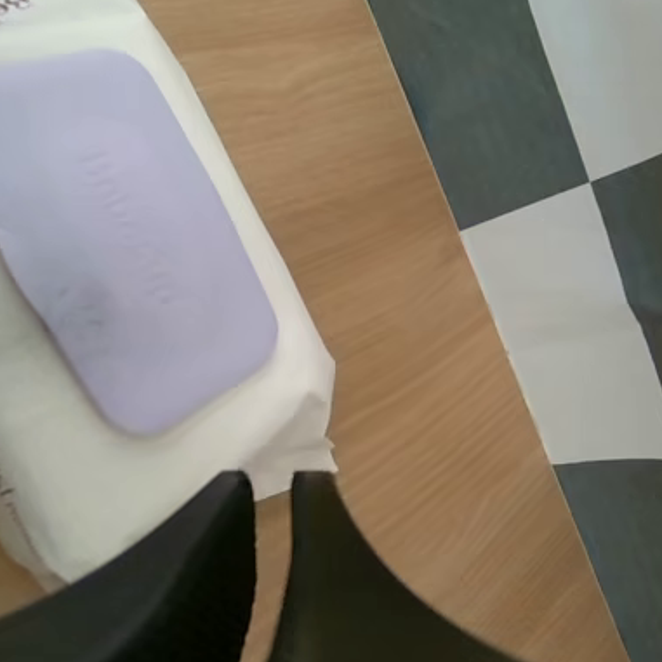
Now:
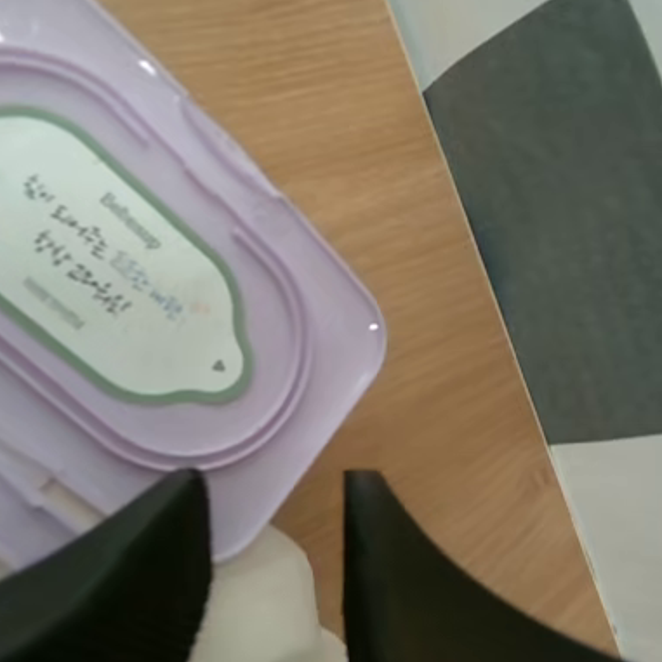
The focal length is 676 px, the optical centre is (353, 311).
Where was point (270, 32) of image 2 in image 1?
out of view
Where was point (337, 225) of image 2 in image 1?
[316, 72]
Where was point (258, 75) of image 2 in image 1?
out of view
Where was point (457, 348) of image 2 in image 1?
[397, 160]
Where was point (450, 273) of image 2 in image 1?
[389, 111]
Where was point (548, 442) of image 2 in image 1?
[459, 228]
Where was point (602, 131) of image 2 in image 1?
[483, 7]
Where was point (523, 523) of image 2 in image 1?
[446, 276]
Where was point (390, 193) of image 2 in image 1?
[347, 55]
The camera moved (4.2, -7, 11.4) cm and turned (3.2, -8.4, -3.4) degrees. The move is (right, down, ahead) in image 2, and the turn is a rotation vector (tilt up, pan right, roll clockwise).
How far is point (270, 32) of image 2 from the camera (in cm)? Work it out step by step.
Match in image 1: out of view, so can't triangulate
Depth by eye ~ 22.4 cm
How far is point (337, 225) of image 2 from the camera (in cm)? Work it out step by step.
Match in image 1: (316, 72)
Lens distortion: small
Without the rotation = (316, 72) rotated by (-3.2, 8.4, 3.4) degrees = (428, 114)
Shift in y = 114 - 225 = -111 px
Pixels from centre = 114 - 311 = -197 px
Depth = (focal length * move down - pixels from centre * move ahead) / shift = (676 * (-7) - (-197) * 11.4) / (-111) = (-4732 - (-2245.8)) / (-111) = -2486.2 / (-111) = 22.4 cm
